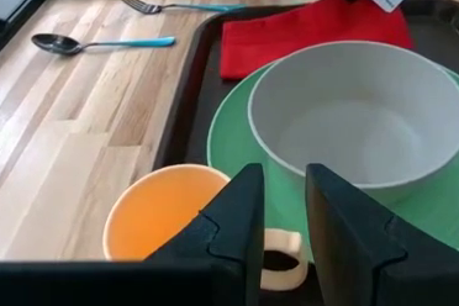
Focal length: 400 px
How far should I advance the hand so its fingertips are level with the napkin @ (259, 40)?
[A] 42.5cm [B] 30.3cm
[A] 42.5cm

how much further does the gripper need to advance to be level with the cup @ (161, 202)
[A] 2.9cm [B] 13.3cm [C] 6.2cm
[B] 13.3cm

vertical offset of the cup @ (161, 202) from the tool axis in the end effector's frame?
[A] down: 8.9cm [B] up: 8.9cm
[A] down: 8.9cm

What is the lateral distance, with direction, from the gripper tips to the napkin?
left: 0.3cm

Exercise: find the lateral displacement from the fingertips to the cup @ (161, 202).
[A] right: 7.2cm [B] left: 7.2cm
[B] left: 7.2cm

